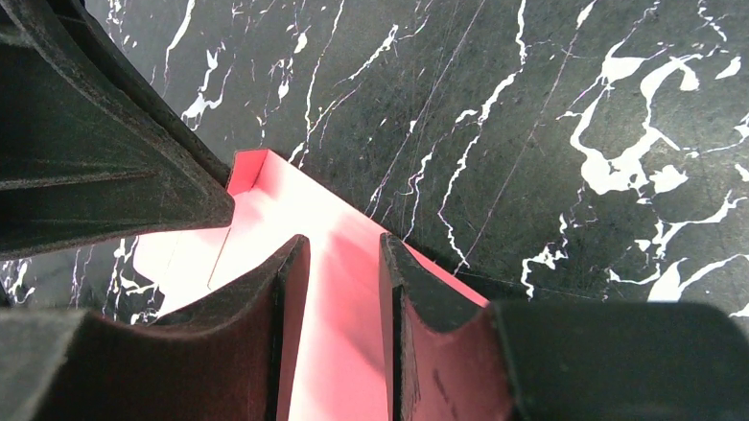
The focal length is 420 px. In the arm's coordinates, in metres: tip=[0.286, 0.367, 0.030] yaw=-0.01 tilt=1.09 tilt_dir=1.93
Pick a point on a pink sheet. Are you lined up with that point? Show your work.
Pink sheet: at (287, 207)
Spot straight below the gripper: (363, 243)
Error right in the image ≈ -0.039 m
Error up in the image ≈ 0.016 m
Image right, in the arm's axes = (cos(yaw), sin(yaw)) = (cos(-0.01), sin(-0.01)) = (1.000, -0.010)
Image up, in the arm's axes = (-sin(yaw), cos(yaw)) = (0.010, 1.000)
Move = error right × image right + error up × image up = -0.039 × (1.000, -0.010) + 0.016 × (0.010, 1.000) = (-0.039, 0.016) m
Target = tip + move = (0.286, 0.367) + (-0.039, 0.016) = (0.247, 0.383) m
Length of the move = √((-0.039)² + 0.016²) = 0.042 m
Lined up (within 0.02 m)? 0.042 ≥ 0.02, so no
